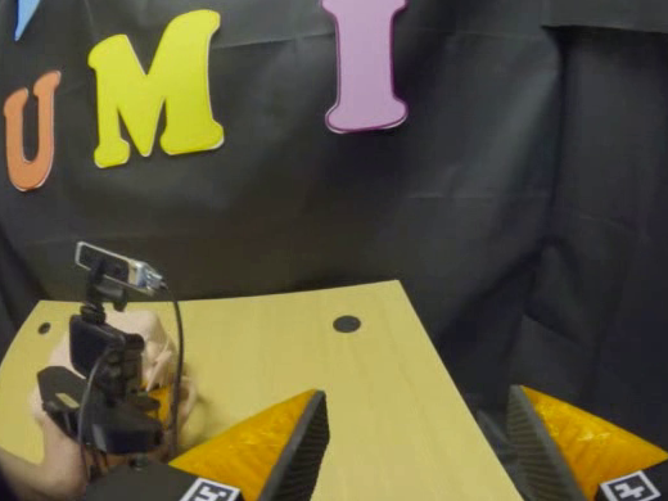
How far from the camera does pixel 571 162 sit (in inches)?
30.88

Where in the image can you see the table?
(351, 388)

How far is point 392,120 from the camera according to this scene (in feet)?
2.60

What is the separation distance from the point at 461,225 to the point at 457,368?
18.43 inches

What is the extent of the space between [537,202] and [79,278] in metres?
1.10

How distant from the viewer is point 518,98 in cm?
79.6

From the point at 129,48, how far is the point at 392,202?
0.68 metres

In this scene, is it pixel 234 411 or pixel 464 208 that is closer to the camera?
pixel 234 411

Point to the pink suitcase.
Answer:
(152, 339)

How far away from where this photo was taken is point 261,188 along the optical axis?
2.734 ft

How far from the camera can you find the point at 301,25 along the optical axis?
70.6cm

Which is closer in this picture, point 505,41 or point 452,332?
point 505,41

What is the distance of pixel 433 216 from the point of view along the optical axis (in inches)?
35.02

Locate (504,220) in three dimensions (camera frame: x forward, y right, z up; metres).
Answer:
(0.913, 0.389, 0.081)

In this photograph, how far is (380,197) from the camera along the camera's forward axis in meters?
0.86

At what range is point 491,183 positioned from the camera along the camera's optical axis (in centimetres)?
87.0

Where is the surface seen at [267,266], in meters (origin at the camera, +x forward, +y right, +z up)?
(0.908, -0.144, -0.038)

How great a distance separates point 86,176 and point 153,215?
18.8cm
